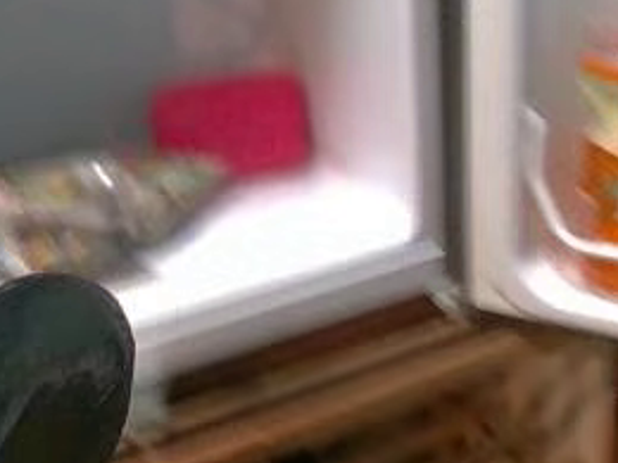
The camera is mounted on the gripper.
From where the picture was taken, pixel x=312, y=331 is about 52 centimeters away.
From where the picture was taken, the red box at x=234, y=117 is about 58 centimeters away.
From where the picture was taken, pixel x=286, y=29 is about 60 centimeters away.
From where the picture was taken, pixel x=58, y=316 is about 9 centimeters away.
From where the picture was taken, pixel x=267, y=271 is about 50 centimeters away.
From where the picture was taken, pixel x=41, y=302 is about 9 centimeters away.
